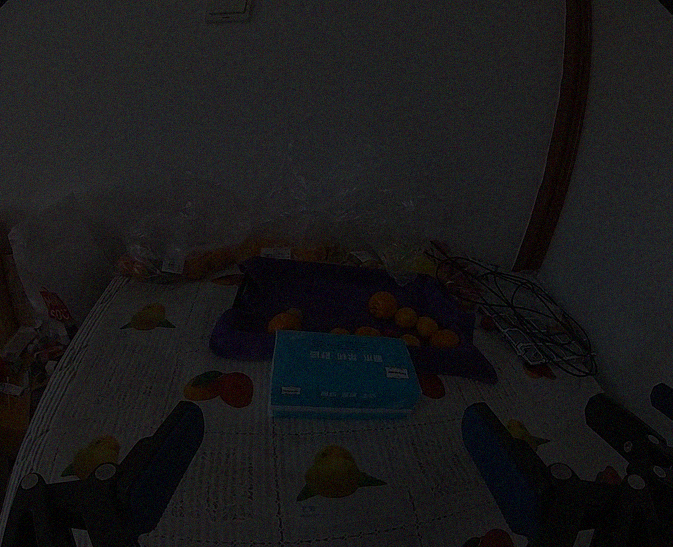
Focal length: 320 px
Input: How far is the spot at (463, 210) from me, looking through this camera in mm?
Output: 701 millimeters
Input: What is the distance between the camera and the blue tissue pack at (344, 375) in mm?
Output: 298 millimeters
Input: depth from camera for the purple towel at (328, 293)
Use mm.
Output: 532 millimeters
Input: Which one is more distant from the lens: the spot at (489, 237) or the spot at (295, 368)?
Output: The spot at (489, 237)
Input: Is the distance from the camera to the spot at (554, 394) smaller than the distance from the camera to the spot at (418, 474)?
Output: No
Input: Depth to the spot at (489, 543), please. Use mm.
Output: 188 millimeters
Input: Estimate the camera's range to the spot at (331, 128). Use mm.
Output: 464 millimeters
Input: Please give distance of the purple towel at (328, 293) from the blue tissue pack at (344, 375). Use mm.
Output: 245 millimeters
